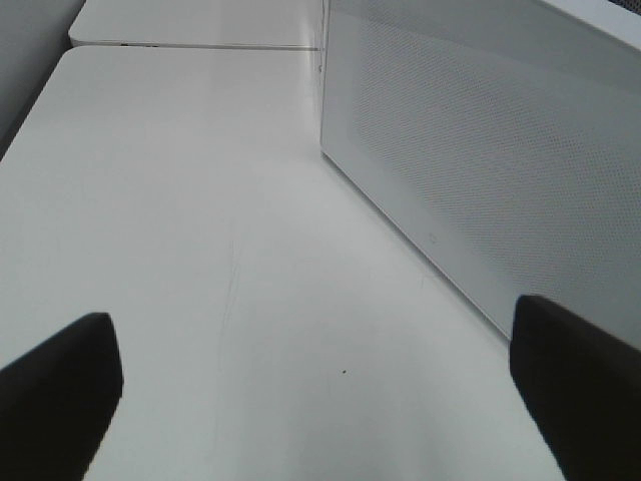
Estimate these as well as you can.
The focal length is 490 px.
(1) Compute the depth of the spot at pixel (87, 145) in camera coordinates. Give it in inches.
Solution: Roughly 21.6 inches.
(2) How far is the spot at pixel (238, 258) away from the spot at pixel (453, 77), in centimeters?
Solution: Roughly 24.1 centimeters.
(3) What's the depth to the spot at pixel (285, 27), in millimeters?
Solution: Roughly 738 millimeters.
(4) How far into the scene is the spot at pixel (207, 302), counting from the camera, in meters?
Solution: Roughly 0.421 meters.
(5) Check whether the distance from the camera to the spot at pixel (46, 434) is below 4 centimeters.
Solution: No.
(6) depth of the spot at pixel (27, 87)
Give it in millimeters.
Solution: Roughly 631 millimeters.
